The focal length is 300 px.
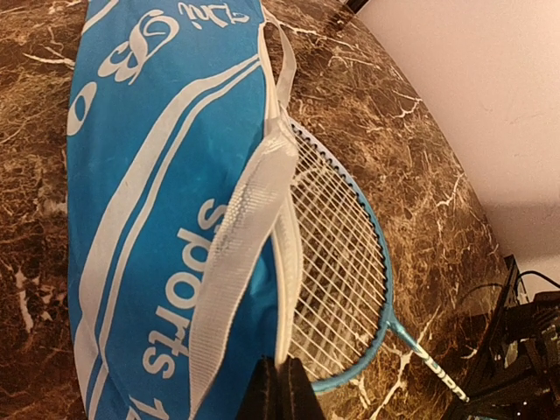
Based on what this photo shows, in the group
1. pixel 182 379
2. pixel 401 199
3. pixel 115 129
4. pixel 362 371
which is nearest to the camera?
pixel 182 379

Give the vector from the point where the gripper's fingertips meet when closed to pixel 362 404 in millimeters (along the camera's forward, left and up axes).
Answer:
(130, -78, -119)

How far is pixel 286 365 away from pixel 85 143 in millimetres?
195

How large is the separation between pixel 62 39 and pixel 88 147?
0.14 metres

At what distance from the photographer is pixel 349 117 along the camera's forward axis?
369 millimetres

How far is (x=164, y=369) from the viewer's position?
0.14m

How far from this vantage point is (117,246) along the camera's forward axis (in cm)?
16.1

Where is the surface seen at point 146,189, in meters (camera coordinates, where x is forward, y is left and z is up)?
(0.179, 0.080, 0.014)

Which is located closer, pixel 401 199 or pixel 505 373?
pixel 505 373

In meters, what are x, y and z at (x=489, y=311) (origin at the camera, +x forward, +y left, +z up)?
(0.392, -0.363, -0.167)

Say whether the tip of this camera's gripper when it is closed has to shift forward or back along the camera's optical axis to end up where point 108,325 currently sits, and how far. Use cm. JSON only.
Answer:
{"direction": "forward", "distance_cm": 5.1}

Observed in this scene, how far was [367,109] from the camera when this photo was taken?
15.86 inches

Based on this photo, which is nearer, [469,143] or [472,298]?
[472,298]

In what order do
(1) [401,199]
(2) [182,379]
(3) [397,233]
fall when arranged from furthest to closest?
(1) [401,199] → (3) [397,233] → (2) [182,379]

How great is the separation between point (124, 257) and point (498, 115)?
0.69 m

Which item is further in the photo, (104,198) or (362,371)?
(362,371)

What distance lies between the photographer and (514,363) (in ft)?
0.67

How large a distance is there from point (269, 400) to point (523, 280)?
0.77 m

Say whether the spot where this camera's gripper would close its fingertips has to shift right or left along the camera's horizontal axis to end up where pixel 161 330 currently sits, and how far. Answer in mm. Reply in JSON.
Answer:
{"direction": "left", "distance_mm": 63}

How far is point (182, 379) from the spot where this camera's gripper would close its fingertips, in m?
0.07

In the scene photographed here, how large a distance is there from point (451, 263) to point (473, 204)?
0.655ft

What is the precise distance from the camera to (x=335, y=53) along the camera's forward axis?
0.43 metres

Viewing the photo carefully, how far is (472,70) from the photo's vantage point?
495 mm

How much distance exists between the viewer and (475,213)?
1.572ft

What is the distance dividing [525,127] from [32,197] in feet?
2.48

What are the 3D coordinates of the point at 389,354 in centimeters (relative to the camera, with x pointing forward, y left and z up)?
(25.8, -11.6, -14.1)

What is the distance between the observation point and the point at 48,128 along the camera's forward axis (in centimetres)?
18.0
